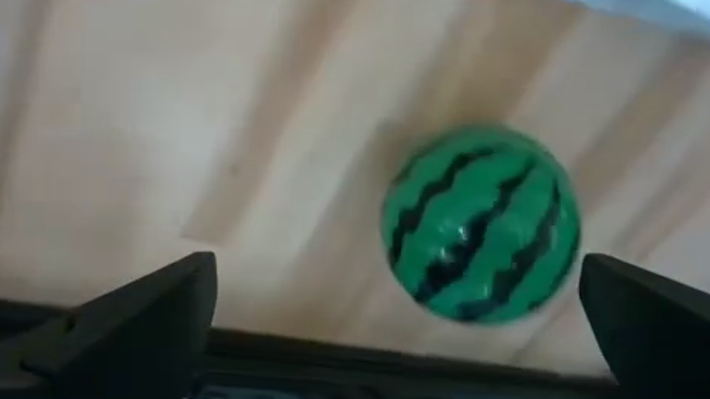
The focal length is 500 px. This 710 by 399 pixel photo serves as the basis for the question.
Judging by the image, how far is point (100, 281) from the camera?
186mm

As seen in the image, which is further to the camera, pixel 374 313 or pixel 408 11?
pixel 374 313

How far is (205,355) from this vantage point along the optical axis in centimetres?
20.9

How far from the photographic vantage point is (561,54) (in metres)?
0.170

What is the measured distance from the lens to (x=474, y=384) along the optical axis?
11.06 inches

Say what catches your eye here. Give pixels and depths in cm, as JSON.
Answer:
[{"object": "green striped watermelon ball", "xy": [481, 226], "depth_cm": 14.5}]

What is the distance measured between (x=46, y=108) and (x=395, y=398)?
186mm

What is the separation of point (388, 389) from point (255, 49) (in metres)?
0.172

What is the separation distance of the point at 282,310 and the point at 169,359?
0.453 ft

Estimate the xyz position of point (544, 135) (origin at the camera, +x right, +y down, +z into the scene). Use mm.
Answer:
(74, -25, 193)

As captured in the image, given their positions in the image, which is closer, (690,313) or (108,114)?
(690,313)

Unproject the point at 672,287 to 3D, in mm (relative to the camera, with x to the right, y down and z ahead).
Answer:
(55, 15, 86)

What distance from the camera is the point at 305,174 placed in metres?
0.177

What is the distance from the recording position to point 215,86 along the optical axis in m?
0.148

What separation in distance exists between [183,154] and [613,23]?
151 mm

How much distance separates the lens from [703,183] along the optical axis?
23.9cm

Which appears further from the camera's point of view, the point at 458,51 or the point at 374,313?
the point at 374,313

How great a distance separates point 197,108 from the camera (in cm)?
15.1
